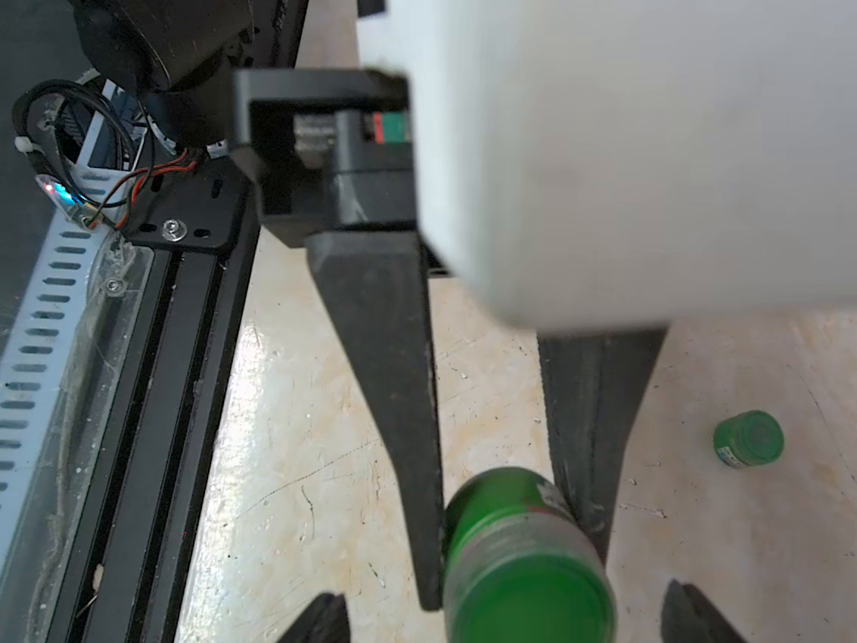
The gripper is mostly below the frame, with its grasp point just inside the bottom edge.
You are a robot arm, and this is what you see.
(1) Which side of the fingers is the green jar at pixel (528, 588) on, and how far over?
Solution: Right: 4 mm.
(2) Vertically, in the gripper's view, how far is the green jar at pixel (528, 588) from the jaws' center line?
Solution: Up: 5 mm.
